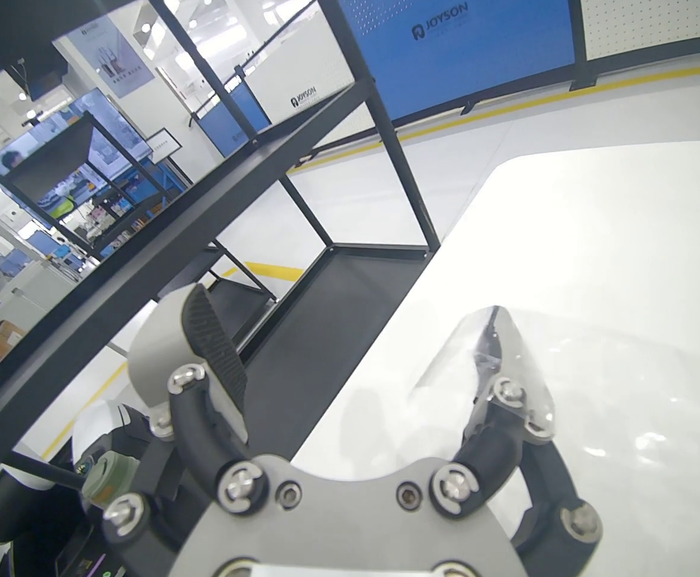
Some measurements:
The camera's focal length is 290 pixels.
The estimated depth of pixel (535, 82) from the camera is 68.4 inches.
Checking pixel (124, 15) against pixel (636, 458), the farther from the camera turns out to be pixel (124, 15).
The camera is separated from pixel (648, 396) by 5.5 inches.
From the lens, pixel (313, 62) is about 95.8 inches away.
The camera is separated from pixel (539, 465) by 2.8 inches.
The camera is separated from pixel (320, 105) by 18.5 inches.
